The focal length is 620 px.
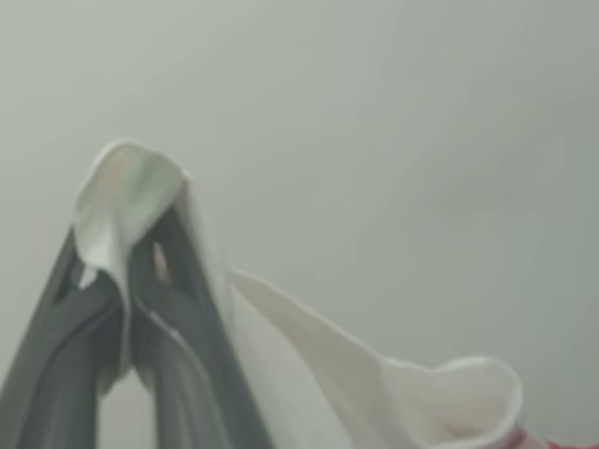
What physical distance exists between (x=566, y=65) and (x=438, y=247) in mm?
357

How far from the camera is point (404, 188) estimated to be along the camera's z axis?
83.1 cm

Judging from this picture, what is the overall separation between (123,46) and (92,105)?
8.1 cm

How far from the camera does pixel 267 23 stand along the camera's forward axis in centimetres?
75.4

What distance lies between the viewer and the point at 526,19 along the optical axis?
0.943 metres

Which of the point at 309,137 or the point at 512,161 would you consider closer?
the point at 309,137

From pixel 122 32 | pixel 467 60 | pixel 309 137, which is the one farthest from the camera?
pixel 467 60

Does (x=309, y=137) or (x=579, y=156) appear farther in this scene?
(x=579, y=156)

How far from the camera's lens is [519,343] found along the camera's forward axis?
893 mm

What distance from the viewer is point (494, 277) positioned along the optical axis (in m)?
0.886

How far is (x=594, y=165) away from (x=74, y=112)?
75.7 cm

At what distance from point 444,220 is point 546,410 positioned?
10.79 inches

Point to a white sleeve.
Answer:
[127, 187]

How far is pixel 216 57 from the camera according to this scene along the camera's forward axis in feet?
2.342

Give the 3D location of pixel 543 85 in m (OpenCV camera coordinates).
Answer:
(0.338, -0.200, 0.955)

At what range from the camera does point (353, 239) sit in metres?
0.784

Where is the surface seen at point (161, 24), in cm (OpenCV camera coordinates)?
(-15.3, -23.0, 68.2)

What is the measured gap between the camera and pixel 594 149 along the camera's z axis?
1.004 meters
